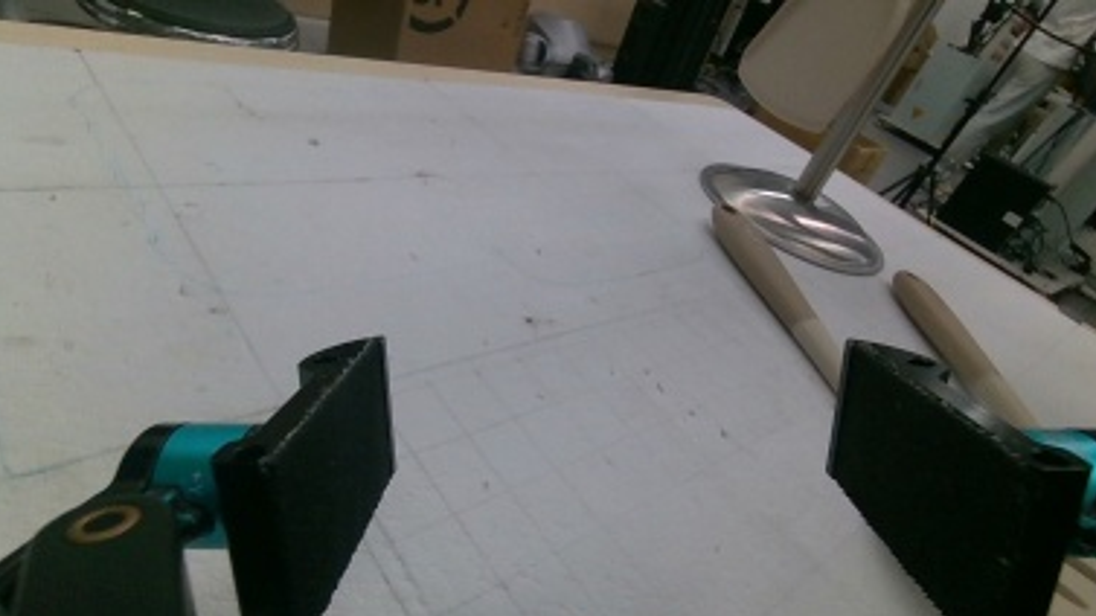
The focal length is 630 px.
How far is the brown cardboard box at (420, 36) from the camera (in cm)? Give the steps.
Actual span ≈ 57.3 cm
Endpoints: (329, 36), (521, 36)
Apparent span = 521 - 329 = 192 px
Depth = focal length · actual span / apparent span = 630 · 57.3 / 192 = 188.0 cm
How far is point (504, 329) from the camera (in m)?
0.252
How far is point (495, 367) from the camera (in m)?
0.233
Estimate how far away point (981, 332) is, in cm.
42.5
